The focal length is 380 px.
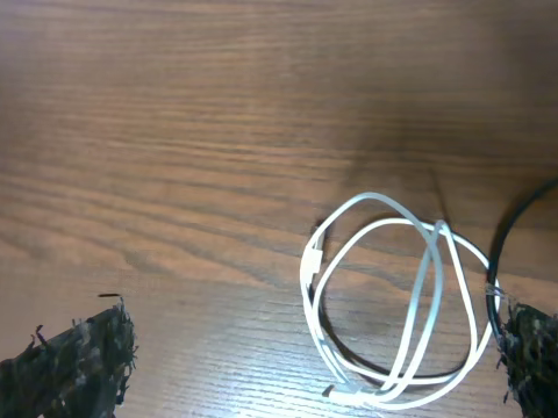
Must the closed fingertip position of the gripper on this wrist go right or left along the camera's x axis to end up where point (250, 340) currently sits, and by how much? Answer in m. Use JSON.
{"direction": "left", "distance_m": 0.024}

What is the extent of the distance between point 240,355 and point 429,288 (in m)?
0.121

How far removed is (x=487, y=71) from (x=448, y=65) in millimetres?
24

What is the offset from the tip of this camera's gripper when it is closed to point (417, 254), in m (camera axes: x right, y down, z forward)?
(0.074, -0.008, 0.120)

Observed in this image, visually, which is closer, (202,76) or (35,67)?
(202,76)

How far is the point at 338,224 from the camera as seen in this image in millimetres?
230

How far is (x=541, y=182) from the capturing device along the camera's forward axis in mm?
202

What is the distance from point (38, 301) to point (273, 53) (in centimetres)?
24.1

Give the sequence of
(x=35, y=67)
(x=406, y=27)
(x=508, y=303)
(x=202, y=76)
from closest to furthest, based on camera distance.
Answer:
(x=508, y=303)
(x=406, y=27)
(x=202, y=76)
(x=35, y=67)

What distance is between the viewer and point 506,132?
21.1 centimetres

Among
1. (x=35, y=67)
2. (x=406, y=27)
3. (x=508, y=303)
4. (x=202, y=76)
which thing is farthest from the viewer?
(x=35, y=67)

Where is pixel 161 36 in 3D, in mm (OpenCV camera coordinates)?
(-88, -129, 288)

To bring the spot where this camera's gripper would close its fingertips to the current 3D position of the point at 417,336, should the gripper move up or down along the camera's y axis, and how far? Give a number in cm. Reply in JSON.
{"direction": "down", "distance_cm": 3.8}

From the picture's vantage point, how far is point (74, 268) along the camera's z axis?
277 millimetres

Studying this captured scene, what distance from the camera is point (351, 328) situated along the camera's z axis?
219 mm

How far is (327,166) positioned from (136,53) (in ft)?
0.568

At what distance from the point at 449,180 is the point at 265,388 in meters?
0.166

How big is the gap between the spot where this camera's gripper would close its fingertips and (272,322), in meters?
0.143

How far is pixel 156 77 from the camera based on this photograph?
28.4cm

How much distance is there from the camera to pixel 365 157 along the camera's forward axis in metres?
0.232

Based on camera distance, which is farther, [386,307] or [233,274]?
[233,274]

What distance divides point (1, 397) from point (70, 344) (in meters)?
0.016

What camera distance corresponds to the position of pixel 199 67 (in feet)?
0.901

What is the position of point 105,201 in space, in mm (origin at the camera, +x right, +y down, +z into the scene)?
(-123, -5, 279)

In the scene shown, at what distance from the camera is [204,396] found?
237 millimetres

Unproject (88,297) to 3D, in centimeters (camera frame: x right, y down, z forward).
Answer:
(-13.1, 6.1, 27.0)

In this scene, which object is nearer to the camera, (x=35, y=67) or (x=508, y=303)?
(x=508, y=303)
